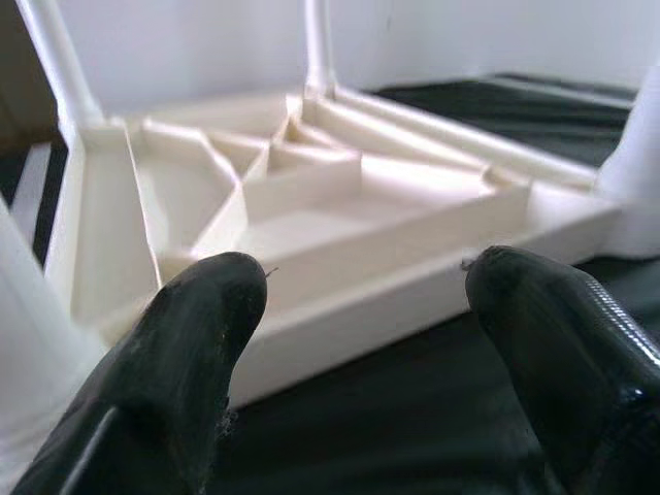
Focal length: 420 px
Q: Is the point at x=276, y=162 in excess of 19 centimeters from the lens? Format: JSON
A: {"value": true}
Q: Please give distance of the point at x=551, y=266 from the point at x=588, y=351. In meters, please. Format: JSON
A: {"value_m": 0.021}
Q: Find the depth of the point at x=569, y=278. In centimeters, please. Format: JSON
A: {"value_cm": 7.3}
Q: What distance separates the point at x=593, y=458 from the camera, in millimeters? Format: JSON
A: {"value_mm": 64}
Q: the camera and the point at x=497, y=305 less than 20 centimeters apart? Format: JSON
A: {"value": true}
